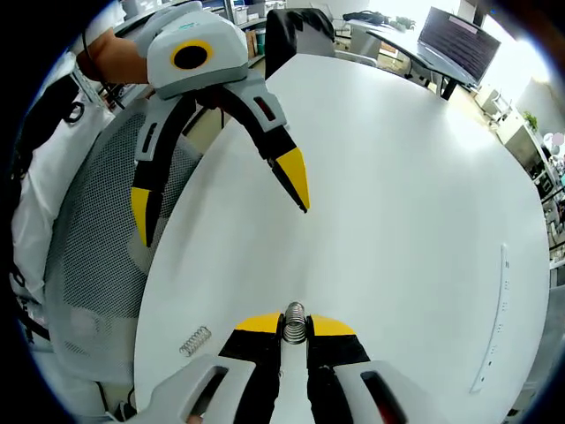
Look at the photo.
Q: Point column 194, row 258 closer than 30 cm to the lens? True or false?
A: true
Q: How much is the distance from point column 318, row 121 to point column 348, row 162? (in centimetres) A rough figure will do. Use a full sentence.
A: Measured in 3D, the distance from point column 318, row 121 to point column 348, row 162 is 10 cm.
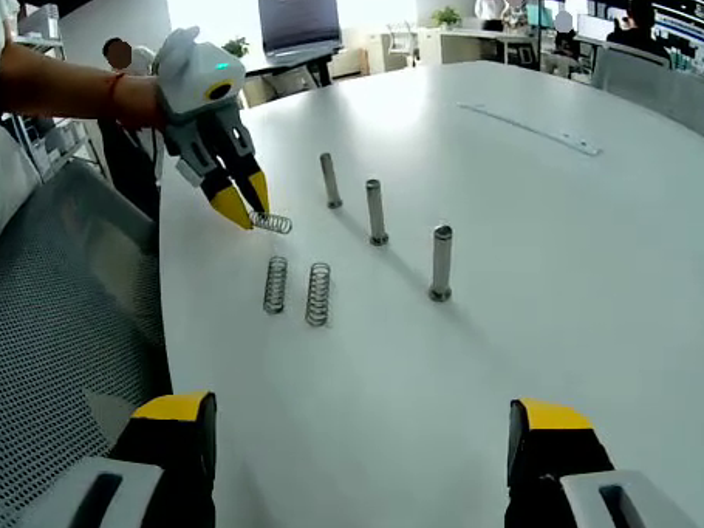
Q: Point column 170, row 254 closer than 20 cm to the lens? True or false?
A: false
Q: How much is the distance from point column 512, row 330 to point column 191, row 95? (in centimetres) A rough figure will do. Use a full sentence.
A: Measured in 3D, the distance from point column 512, row 330 to point column 191, row 95 is 31 cm.
